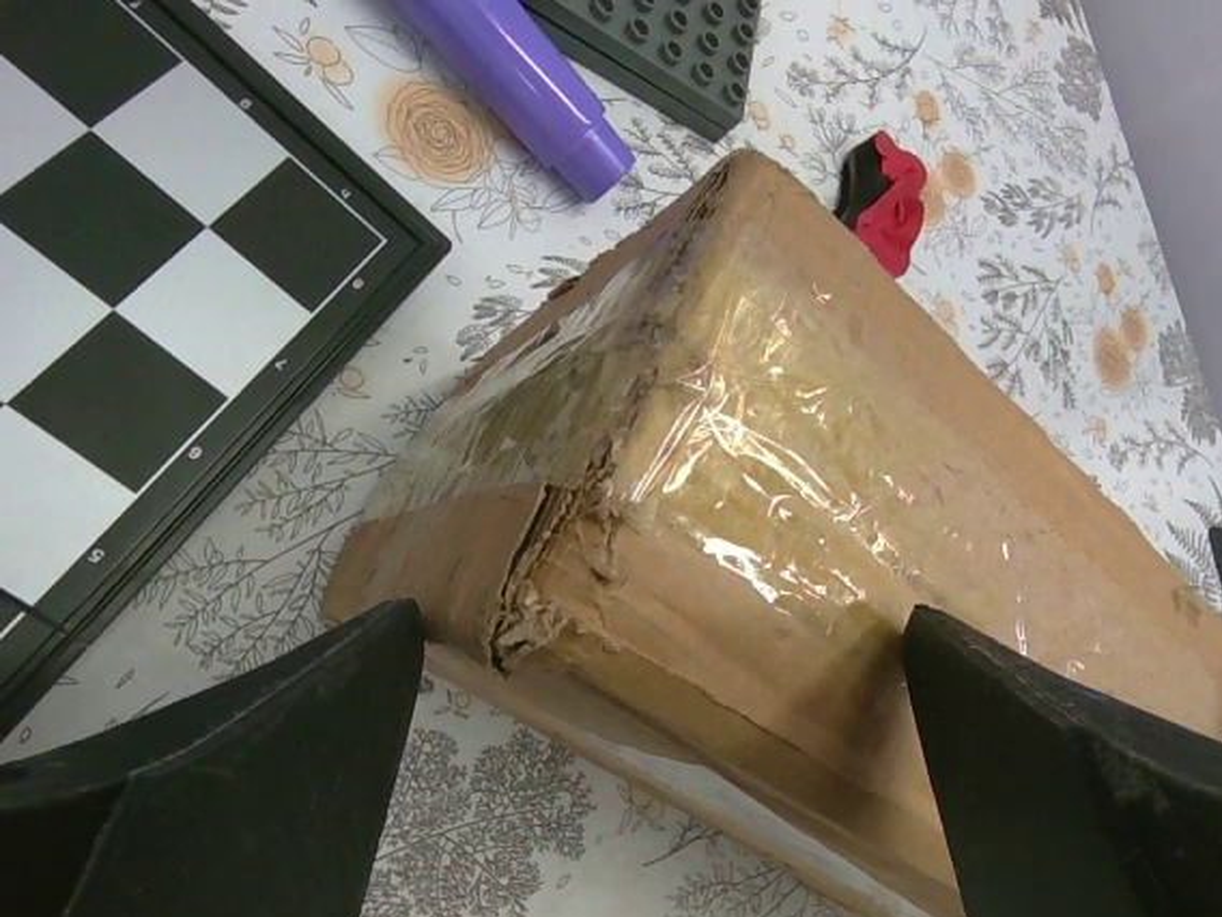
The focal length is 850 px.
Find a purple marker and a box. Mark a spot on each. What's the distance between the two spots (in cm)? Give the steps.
Purple marker: pixel (508, 63), depth: about 29.0 cm
Box: pixel (668, 532), depth: about 12.4 cm
Gap in the image plane: about 17.0 cm
Depth gap = 29.0 - 12.4 = 16.6 cm
Total distance = sqrt(gap in the image plane^2 + depth gap^2) = sqrt(17.0^2 + 16.6^2) = 23.8 cm
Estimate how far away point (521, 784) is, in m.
0.28
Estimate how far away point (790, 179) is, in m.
0.15
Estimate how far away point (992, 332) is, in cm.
46.3
